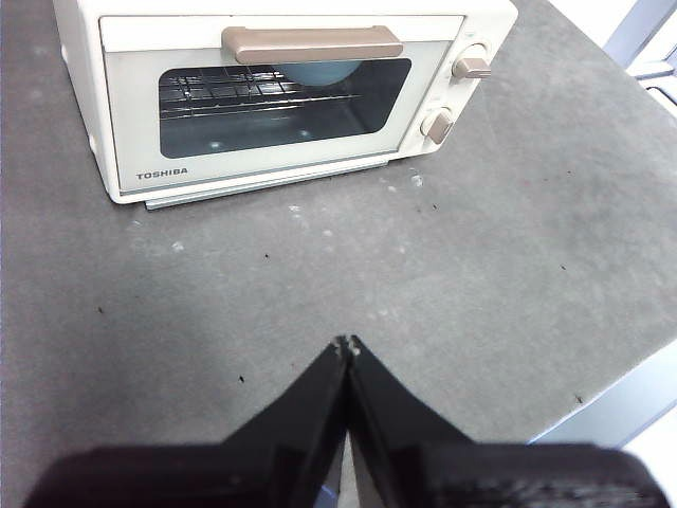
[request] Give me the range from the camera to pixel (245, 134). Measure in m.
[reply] About 0.43 meters
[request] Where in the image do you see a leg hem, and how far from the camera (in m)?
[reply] Not in the image
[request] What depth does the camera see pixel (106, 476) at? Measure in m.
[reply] About 0.05 meters
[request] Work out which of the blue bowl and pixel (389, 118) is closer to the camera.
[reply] The blue bowl
